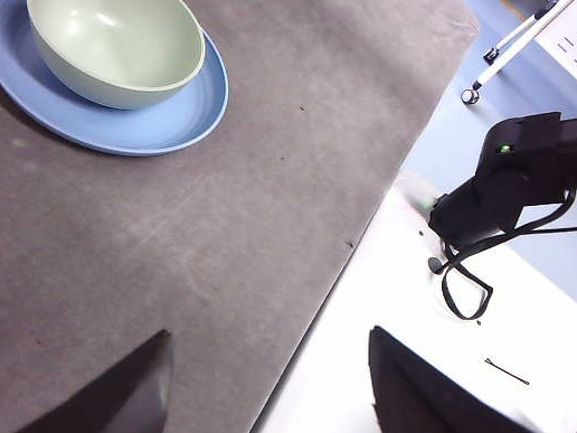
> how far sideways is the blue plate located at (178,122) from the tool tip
Left by 84 mm.
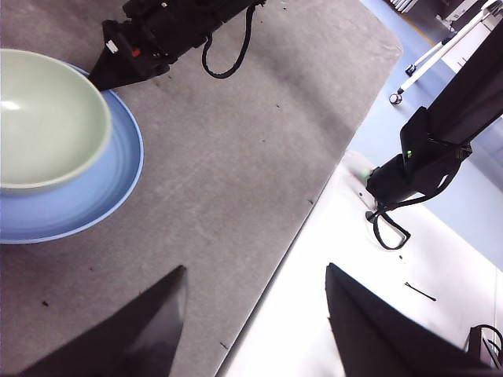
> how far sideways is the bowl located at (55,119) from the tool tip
Left by 198 mm.
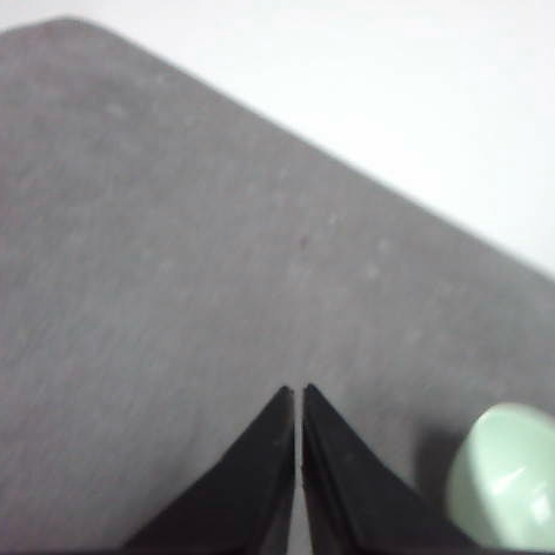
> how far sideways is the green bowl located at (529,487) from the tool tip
Right by 149 mm.
